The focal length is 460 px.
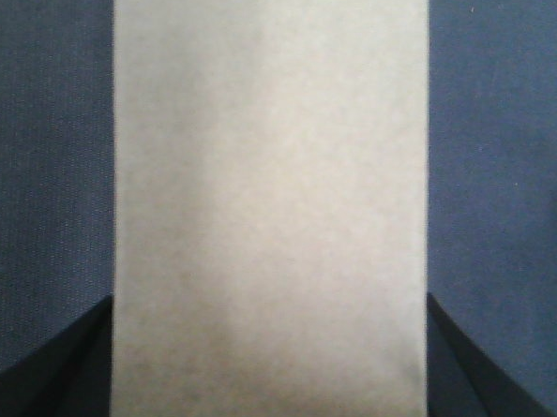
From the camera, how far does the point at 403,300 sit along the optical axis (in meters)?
0.081

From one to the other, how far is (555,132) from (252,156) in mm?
414

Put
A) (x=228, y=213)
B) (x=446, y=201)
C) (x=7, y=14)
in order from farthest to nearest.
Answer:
1. (x=446, y=201)
2. (x=7, y=14)
3. (x=228, y=213)

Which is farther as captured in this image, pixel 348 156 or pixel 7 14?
pixel 7 14

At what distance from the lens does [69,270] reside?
279 millimetres

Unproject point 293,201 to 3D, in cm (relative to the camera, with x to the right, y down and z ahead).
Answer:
(0.3, -0.1, 8.0)

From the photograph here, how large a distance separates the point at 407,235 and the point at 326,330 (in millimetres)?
21

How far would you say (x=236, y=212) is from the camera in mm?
79

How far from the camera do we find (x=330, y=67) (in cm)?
8.1

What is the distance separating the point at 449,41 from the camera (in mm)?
381

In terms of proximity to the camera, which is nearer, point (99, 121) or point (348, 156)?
point (348, 156)

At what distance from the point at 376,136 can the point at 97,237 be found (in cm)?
24.2

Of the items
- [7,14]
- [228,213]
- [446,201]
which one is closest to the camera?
[228,213]

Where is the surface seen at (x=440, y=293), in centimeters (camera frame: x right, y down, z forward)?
(12.2, 6.4, 35.9)

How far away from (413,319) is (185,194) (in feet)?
0.146

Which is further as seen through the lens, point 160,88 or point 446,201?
point 446,201

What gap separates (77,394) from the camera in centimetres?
8.4

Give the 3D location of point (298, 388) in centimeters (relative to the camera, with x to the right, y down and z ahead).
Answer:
(0.3, 2.9, 7.7)

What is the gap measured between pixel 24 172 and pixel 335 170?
0.826 ft

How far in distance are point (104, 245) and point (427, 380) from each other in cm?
23.5

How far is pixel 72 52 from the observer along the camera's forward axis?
0.288m

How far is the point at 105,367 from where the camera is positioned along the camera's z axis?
0.094 meters

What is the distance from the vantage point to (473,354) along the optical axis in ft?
0.285
